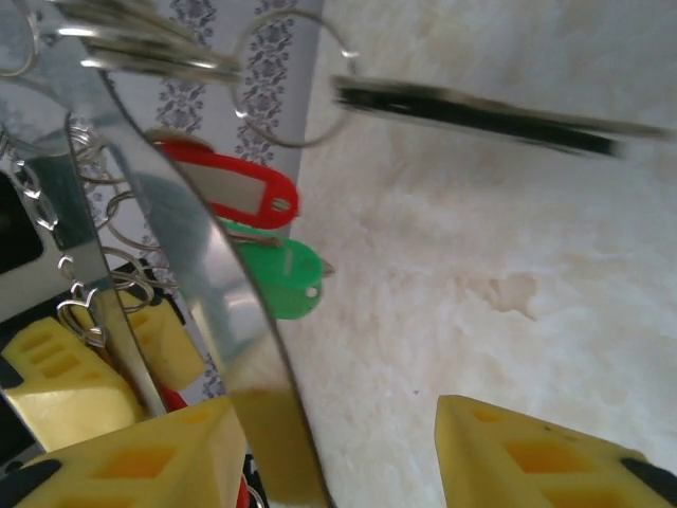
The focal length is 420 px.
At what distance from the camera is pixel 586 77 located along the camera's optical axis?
22.7 cm

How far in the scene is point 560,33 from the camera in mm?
246

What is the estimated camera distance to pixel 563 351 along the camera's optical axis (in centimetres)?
22.2

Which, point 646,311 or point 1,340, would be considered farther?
point 646,311

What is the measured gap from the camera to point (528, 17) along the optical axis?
0.891 ft

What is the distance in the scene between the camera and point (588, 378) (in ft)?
0.68

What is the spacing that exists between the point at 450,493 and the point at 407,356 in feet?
0.91

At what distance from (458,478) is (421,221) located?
0.30 metres

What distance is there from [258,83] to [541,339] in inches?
26.25

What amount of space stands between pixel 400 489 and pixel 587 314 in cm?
22.4

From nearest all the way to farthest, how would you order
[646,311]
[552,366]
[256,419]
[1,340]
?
[256,419] → [1,340] → [646,311] → [552,366]

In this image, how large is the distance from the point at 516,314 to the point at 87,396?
226mm

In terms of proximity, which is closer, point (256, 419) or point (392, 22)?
point (256, 419)

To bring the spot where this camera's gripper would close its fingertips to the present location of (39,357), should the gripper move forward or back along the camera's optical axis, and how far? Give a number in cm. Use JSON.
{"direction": "forward", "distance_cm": 4.8}

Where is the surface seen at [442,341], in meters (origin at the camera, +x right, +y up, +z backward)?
(0.079, -0.063, -0.316)

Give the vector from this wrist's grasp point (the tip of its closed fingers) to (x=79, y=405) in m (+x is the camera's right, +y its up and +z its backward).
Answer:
(-0.080, -0.010, -0.033)

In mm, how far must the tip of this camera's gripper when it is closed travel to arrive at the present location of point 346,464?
389

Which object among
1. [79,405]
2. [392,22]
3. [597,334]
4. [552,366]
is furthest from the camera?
[392,22]

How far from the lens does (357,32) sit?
21.39 inches

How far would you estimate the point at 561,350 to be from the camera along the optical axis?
0.734ft

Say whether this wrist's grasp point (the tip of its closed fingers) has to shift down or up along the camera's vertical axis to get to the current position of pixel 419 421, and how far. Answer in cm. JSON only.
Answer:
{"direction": "down", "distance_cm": 9.5}

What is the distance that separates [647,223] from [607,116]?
62 millimetres

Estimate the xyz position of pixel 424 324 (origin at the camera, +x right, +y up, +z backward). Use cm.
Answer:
(7.0, -5.4, -34.0)

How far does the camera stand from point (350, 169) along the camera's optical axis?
51.6 cm

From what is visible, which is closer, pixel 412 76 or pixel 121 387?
pixel 121 387

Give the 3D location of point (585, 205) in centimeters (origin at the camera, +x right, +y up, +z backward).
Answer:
(13.1, 2.8, -22.0)

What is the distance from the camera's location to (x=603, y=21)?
0.22 meters
